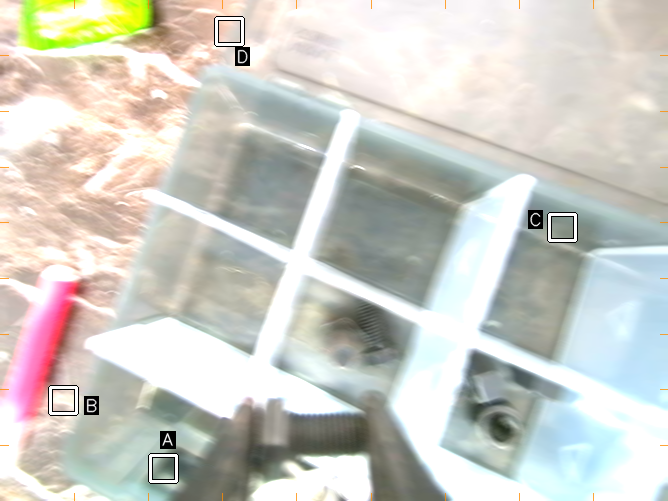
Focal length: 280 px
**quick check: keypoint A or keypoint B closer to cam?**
keypoint A

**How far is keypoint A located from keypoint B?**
4.0 inches

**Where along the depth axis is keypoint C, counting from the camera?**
6.1 inches

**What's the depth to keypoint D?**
7.1 inches

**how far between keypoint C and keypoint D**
8.9 inches

